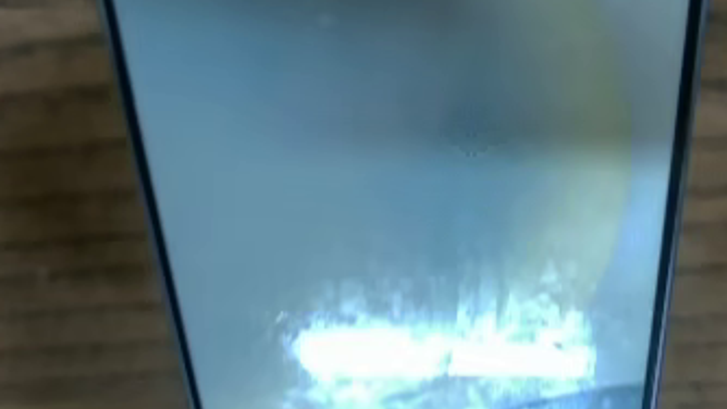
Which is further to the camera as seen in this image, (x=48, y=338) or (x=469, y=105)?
(x=48, y=338)

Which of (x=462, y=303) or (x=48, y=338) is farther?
(x=48, y=338)

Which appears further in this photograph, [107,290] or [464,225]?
[107,290]

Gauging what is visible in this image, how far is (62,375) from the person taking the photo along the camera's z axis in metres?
0.127

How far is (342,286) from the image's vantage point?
0.104 m

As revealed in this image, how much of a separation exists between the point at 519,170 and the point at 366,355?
0.124 feet

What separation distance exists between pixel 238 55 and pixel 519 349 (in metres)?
0.059

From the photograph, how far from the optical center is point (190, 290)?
0.107 metres

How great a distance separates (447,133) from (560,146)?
0.050 ft

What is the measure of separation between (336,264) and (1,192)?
2.10 inches

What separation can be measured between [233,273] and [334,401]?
27mm

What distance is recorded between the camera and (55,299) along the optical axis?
4.72 inches

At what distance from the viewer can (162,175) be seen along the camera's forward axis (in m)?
0.099

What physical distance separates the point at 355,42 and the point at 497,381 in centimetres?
5.7

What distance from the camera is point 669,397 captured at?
0.121 m

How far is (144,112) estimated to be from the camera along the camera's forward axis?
0.312 ft

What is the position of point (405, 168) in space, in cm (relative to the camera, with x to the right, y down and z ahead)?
(0.6, -0.5, 9.5)

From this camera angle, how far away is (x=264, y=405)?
11.5 centimetres

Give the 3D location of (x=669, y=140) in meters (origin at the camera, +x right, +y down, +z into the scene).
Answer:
(0.040, -0.008, 0.090)

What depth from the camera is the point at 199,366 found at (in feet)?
0.371

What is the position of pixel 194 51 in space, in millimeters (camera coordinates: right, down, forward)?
(-21, -19, 91)
